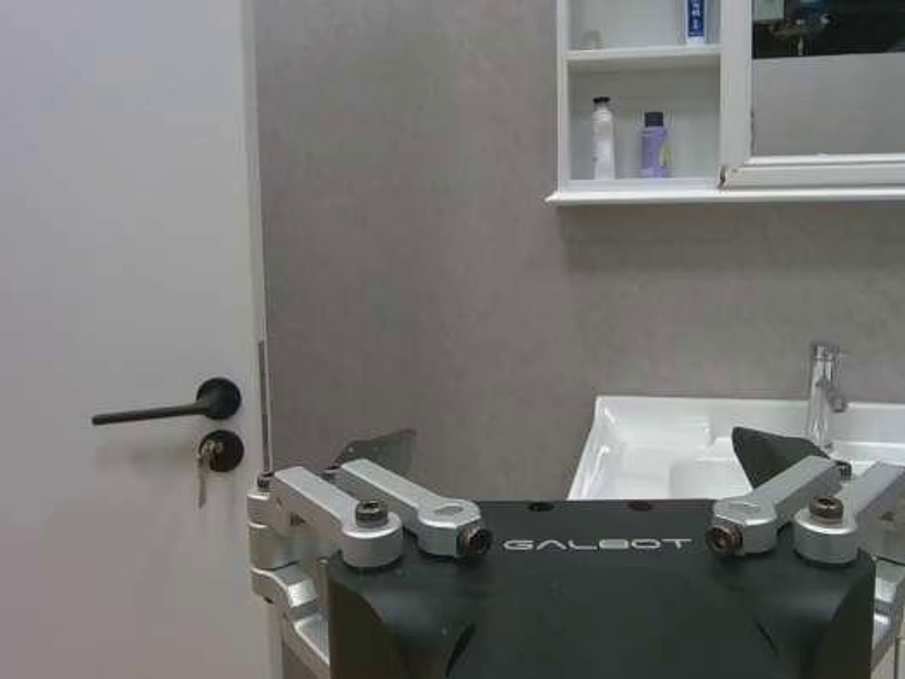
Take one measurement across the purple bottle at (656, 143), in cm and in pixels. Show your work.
Real span ≈ 11.4 cm
Edges: (656, 113), (656, 177)
Span in pixels = 177 - 113 = 64 px
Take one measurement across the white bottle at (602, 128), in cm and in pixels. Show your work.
Real span ≈ 14.5 cm
Edges: (602, 97), (604, 178)
Span in pixels = √((604 - 602)² + (178 - 97)²) = 81 px
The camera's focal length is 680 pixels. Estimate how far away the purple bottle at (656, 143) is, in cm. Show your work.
Distance = focal length · real span / span in pixels = 680 · 11.4 / 64 = 121.1 cm
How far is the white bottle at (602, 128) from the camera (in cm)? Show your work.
Distance = focal length · real span / span in pixels = 680 · 14.5 / 81 = 121.7 cm
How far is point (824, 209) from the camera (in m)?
1.221
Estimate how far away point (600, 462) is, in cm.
107.5
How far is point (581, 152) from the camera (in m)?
1.287
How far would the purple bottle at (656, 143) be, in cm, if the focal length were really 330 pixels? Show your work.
Distance = focal length · real span / span in pixels = 330 · 11.4 / 64 = 58.8 cm
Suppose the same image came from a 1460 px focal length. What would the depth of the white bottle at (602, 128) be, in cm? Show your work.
Distance = focal length · real span / span in pixels = 1460 · 14.5 / 81 = 261.4 cm
